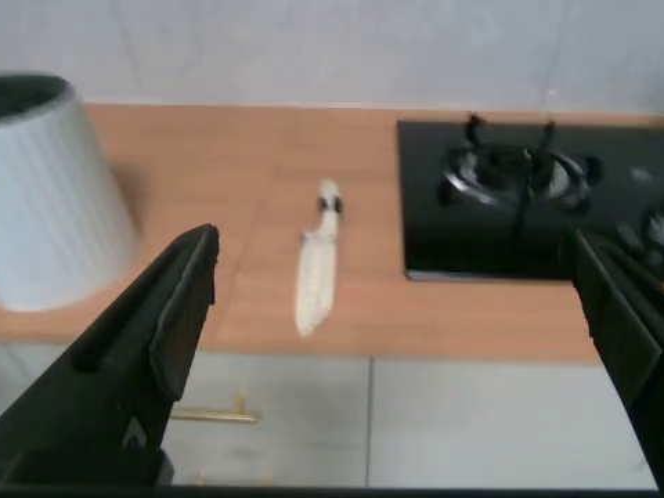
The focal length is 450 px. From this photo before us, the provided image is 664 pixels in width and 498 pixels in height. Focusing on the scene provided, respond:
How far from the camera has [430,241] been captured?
0.541 metres

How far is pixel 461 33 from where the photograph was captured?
0.770 metres

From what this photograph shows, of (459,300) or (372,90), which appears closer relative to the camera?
(459,300)

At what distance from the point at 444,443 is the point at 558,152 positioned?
1.537 ft

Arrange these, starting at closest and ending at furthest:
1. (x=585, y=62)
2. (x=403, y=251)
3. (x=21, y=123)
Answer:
1. (x=21, y=123)
2. (x=403, y=251)
3. (x=585, y=62)

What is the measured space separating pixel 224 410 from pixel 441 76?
2.200 feet

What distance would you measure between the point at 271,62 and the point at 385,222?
44.6 centimetres

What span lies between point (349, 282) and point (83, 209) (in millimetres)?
280

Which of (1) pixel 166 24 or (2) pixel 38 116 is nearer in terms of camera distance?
(2) pixel 38 116

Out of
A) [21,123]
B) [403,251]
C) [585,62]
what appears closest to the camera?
[21,123]

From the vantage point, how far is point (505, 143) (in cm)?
69.3

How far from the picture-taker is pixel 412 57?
805 millimetres

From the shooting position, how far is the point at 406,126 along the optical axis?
78.2 cm

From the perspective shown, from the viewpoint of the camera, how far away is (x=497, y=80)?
0.816 meters

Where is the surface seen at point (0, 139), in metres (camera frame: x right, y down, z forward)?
(-0.268, -0.089, 0.378)

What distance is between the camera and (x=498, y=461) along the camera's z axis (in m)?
0.582

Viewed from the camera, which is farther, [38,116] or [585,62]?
[585,62]

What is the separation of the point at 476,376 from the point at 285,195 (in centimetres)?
35.0

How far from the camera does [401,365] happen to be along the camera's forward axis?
0.426m

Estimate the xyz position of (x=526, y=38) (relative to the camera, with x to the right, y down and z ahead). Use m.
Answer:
(0.340, -0.369, 0.762)

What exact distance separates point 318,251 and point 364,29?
0.475 m

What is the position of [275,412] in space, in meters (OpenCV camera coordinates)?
(-0.064, 0.189, 0.523)

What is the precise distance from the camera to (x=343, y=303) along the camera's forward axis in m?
0.472
